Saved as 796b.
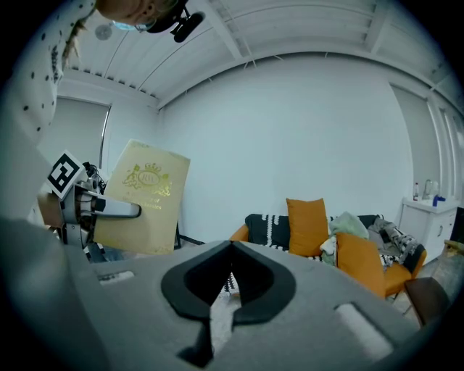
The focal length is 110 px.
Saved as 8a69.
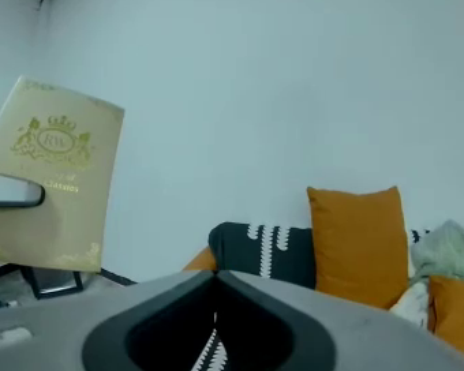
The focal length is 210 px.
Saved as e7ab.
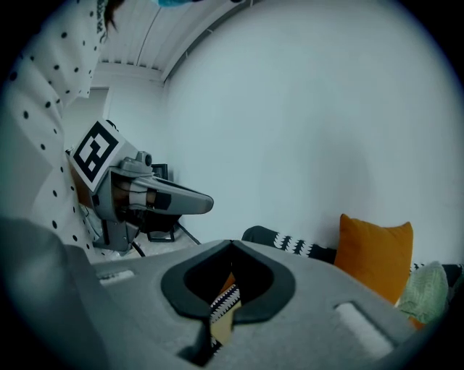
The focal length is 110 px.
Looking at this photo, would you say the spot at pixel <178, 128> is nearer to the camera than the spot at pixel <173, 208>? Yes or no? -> no
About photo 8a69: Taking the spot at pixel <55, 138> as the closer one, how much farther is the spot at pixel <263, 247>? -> 63.5 centimetres
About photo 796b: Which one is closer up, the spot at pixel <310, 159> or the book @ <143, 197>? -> the book @ <143, 197>
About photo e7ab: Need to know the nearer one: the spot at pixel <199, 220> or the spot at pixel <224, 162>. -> the spot at pixel <224, 162>
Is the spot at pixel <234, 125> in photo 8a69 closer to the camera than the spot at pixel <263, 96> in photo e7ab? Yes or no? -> no
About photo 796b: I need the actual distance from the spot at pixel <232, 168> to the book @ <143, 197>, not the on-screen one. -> 111.4 centimetres
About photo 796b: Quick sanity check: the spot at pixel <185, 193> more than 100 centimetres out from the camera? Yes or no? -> yes
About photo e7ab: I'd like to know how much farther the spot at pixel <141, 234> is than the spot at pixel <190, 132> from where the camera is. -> 21.9 centimetres
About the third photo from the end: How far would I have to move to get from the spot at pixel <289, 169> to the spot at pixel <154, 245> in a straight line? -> 112.8 centimetres
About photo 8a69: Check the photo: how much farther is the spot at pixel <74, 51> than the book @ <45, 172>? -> 92.2 centimetres
